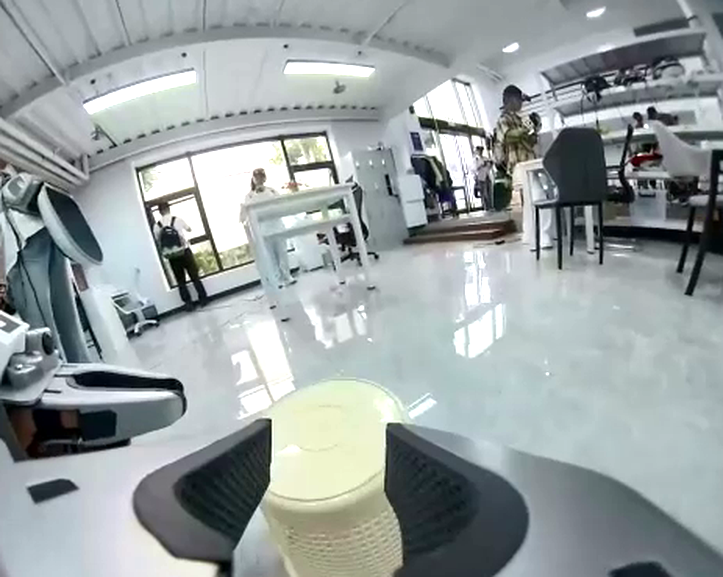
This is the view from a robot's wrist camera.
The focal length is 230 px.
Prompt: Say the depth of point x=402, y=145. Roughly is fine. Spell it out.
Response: Four hundred eighty-six centimetres

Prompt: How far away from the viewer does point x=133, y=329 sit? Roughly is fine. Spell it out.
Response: Two hundred twenty-two centimetres

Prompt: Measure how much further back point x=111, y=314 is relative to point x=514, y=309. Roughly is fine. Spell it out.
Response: Eighty-six centimetres

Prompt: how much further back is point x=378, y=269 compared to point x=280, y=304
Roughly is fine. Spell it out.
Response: One hundred twelve centimetres

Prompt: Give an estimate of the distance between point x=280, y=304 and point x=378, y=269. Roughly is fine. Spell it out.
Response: One hundred thirty-six centimetres

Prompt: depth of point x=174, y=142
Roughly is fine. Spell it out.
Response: Two hundred seventy-four centimetres

